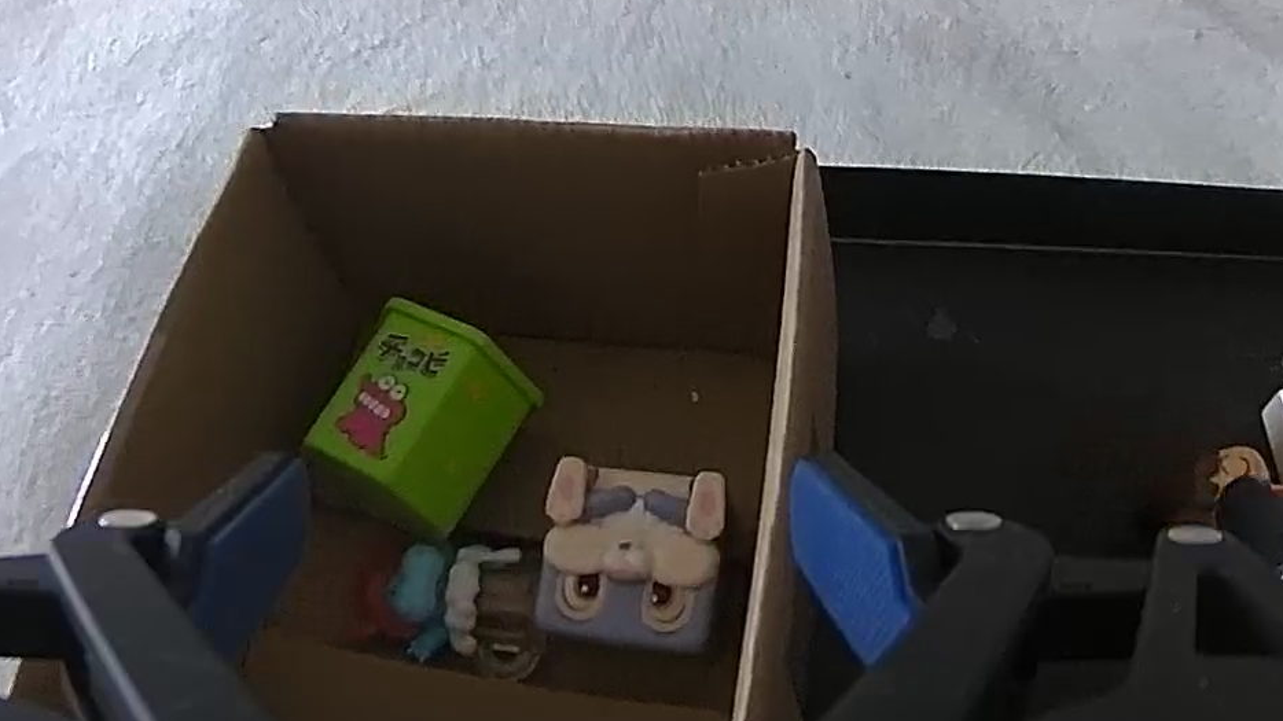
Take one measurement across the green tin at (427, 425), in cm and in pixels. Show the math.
Actual size ≈ 4.8 cm
Edges: (344, 374), (496, 469)
Apparent size = √((496 − 344)² + (469 − 374)²) = 179 px
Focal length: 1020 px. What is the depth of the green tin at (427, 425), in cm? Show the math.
Depth = focal length × actual size ÷ apparent size = 1020 × 4.8 ÷ 179 = 27.4 cm
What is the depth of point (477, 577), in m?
0.26
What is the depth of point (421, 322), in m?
0.27
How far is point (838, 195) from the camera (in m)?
0.32
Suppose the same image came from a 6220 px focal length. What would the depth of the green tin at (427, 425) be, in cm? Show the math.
Depth = focal length × actual size ÷ apparent size = 6220 × 4.8 ÷ 179 = 166.8 cm
